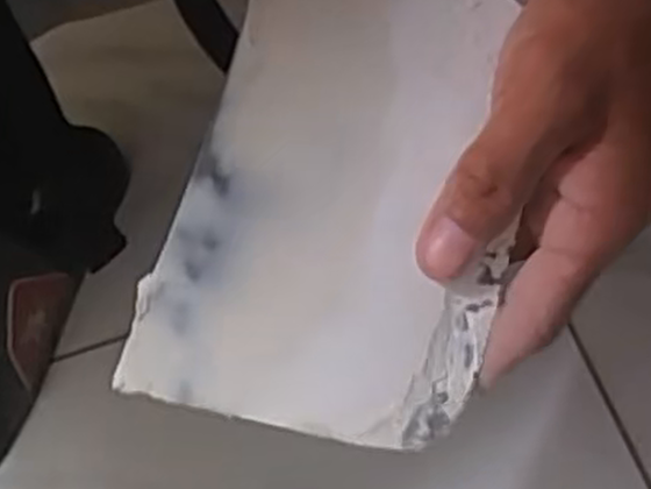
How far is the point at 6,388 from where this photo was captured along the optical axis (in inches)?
19.62

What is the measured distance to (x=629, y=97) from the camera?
0.242 metres

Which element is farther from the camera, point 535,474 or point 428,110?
point 535,474

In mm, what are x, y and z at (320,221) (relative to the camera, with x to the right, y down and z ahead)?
(-1, -6, 259)

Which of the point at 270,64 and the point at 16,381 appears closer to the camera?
the point at 270,64

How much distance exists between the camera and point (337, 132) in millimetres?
263

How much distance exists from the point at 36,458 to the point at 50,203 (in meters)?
0.141

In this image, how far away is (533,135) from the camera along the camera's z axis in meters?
0.242

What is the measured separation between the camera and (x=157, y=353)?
0.246m

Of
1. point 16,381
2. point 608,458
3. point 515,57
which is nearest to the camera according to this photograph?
point 515,57

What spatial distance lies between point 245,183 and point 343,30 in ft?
0.176

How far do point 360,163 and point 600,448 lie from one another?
0.692ft

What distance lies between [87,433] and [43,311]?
0.084 m

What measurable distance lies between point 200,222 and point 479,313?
83 millimetres

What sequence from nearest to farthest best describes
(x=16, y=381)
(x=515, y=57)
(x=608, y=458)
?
(x=515, y=57) < (x=608, y=458) < (x=16, y=381)

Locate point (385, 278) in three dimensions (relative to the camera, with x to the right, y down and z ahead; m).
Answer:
(0.018, 0.010, 0.260)

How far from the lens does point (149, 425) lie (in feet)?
1.554

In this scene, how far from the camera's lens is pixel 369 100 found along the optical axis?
265mm

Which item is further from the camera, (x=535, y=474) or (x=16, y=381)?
(x=16, y=381)

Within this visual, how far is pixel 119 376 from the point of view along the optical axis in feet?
0.803

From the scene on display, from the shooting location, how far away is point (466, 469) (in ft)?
1.351

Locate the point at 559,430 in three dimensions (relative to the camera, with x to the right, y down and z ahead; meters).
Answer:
(0.109, 0.088, 0.405)

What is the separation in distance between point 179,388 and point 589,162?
0.129 meters
